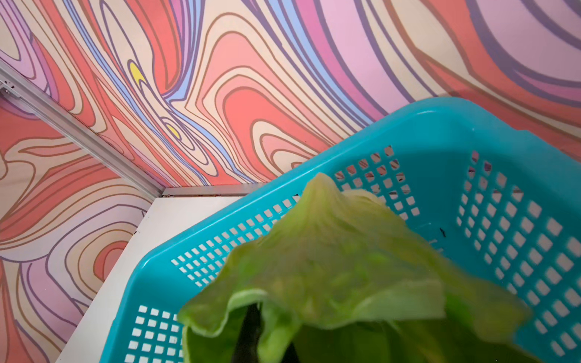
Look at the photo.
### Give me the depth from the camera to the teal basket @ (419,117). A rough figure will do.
0.19 m

